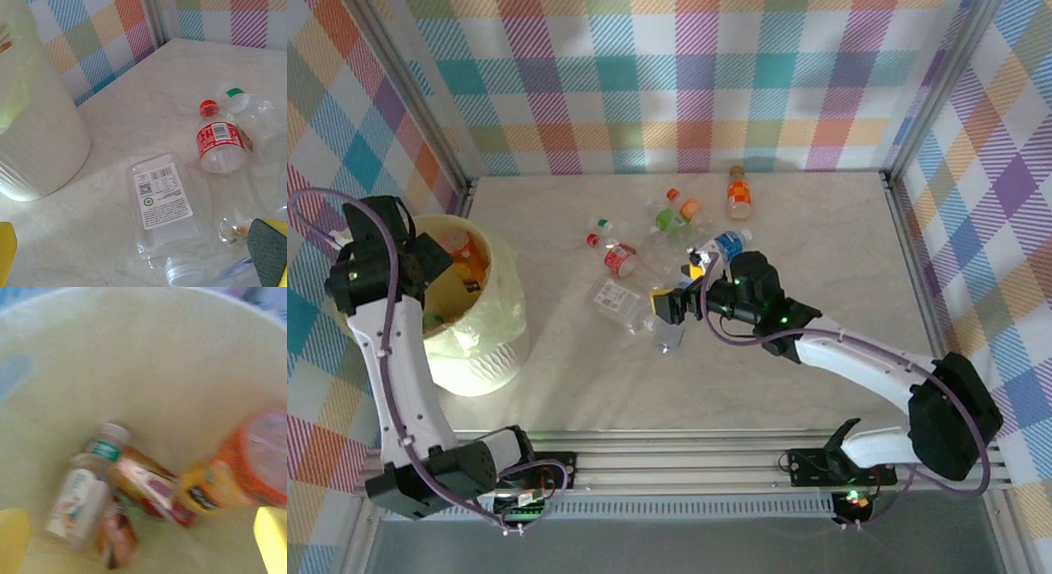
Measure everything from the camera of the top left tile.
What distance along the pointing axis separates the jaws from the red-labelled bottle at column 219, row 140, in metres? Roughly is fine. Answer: Approx. 0.22 m
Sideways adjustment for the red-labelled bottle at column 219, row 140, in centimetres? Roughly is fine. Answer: 12 cm to the right
